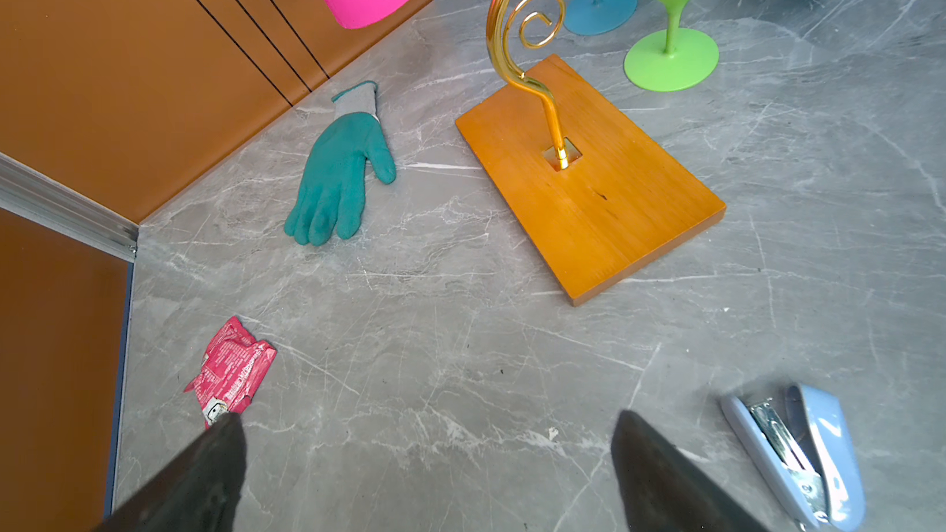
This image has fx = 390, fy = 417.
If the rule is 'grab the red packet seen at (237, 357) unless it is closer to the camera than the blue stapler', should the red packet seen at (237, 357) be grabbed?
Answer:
yes
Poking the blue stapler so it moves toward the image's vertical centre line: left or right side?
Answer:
right
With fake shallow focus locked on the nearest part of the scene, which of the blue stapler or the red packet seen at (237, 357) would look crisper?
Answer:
the blue stapler
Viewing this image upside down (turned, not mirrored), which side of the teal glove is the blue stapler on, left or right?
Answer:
left
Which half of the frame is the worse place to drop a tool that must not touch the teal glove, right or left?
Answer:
left
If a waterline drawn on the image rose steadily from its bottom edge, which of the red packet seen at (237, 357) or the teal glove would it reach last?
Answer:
the teal glove
